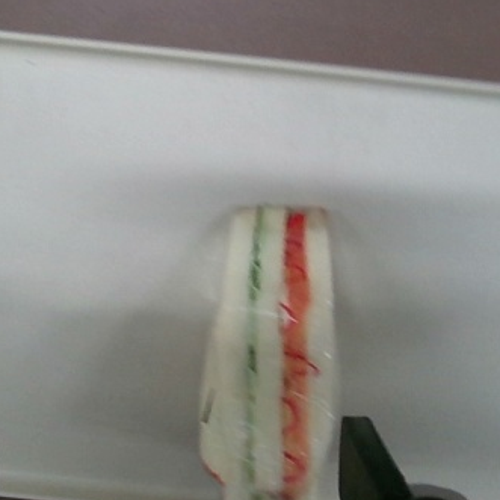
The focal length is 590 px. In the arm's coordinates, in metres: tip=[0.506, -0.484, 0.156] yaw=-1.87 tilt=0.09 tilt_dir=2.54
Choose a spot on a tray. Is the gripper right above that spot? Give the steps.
Tray: pixel (85, 168)
Where the gripper would land: (198, 261)
Gap right in the picture ≈ -0.058 m
Gap up in the picture ≈ 0.051 m
Picture right, in the arm's axes = (cos(yaw), sin(yaw)) = (cos(-1.87), sin(-1.87)) = (-0.295, -0.956)
Picture up, in the arm's axes = (-sin(yaw), cos(yaw)) = (0.956, -0.295)
Move = gap right · picture right + gap up · picture up = -0.058 · (-0.295, -0.956) + 0.051 · (0.956, -0.295) = (0.066, 0.040) m
New position = tip + move = (0.506, -0.484) + (0.066, 0.040) = (0.572, -0.444) m
Distance to move = √(0.066² + 0.040²) = 0.077 m
Lined up (within 0.02 m)? 0.077 ≥ 0.02, so no
